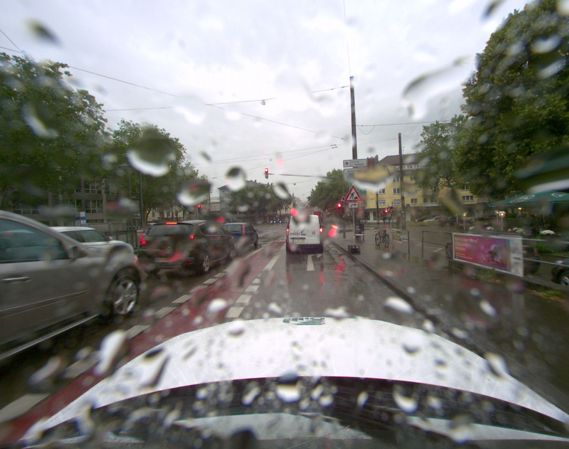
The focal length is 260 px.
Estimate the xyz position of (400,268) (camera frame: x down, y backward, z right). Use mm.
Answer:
(1251, -7270, 3359)

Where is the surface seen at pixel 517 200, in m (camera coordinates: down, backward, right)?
(-1.46, -14.98, 14.38)

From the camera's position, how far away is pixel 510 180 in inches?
691

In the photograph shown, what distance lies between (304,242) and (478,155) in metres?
18.2

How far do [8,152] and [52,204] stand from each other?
30.3m

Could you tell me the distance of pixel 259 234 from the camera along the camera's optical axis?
43.7 ft

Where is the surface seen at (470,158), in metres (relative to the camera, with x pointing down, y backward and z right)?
(-5.61, -21.01, 16.01)

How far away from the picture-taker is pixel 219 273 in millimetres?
7493

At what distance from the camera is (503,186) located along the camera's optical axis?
1998 cm

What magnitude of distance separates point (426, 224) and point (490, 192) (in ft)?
61.1

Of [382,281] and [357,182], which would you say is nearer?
[382,281]

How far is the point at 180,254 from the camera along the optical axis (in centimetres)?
706

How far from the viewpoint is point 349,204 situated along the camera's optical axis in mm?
11089

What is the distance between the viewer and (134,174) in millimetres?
46307

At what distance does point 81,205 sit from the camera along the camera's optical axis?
176 ft

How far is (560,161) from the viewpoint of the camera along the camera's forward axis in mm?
15757

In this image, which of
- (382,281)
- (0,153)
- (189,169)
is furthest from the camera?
(189,169)

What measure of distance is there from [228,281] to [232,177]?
58.3 ft

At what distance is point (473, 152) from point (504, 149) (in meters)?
3.26

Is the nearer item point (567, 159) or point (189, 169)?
point (567, 159)

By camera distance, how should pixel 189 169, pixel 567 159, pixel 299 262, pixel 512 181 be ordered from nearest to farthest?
pixel 299 262 < pixel 567 159 < pixel 512 181 < pixel 189 169

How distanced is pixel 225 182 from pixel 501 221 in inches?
1078

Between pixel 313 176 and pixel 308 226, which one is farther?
pixel 313 176
